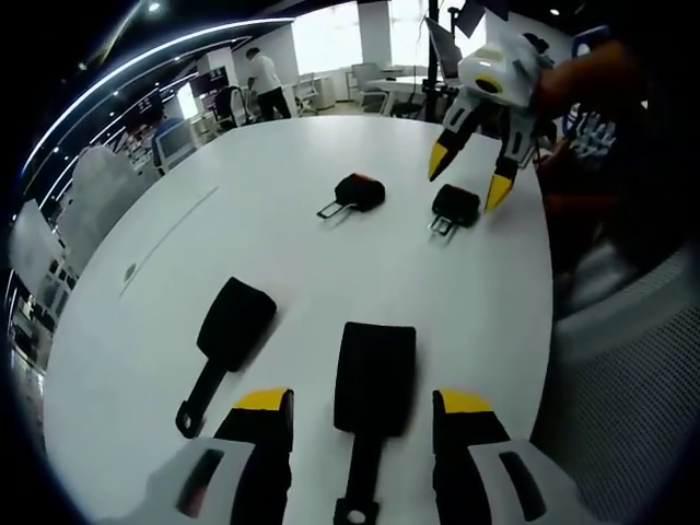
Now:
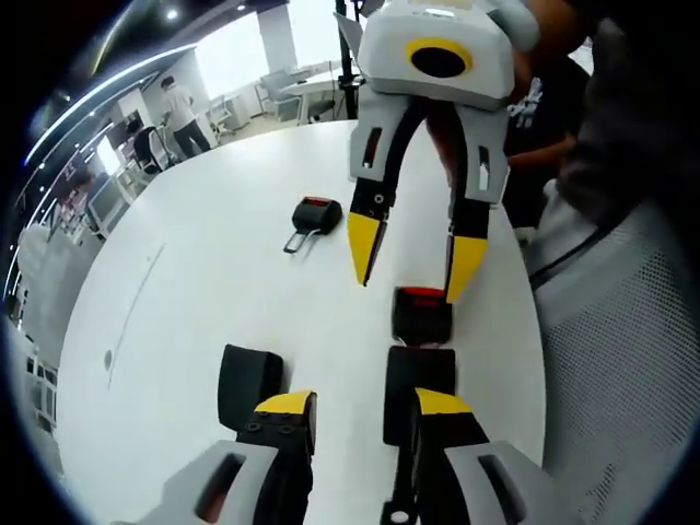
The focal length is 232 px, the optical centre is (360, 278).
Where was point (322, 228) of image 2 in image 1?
[359, 204]
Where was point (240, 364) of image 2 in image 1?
[235, 296]
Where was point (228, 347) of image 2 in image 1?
[231, 279]
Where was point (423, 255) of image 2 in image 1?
[450, 253]
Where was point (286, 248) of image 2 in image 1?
[320, 213]
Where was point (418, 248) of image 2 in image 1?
[447, 246]
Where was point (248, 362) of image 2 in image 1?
[243, 295]
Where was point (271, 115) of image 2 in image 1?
[356, 104]
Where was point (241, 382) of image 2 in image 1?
[229, 311]
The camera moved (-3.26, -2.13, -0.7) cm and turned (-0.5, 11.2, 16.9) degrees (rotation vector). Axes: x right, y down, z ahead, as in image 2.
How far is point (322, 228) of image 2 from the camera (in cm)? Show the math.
Same point in image 1: (359, 204)
Lens distortion: small
Without the rotation = (359, 204) rotated by (0.5, -11.2, -16.9) degrees = (291, 210)
Shift in x = 291 - 322 = -31 px
Pixels from centre = 291 - 360 = -69 px
Depth = (focal length · move right - pixels from centre · move ahead) / shift = (232 · (-3.26) - (-69) · (-0.7)) / (-31) = (-756.32 - 48.3) / (-31) = -804.62 / (-31) = 26.0 cm
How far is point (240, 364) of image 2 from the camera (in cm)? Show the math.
Same point in image 1: (235, 296)
Lens distortion: too large to triangulate
Depth ≈ 16.2 cm
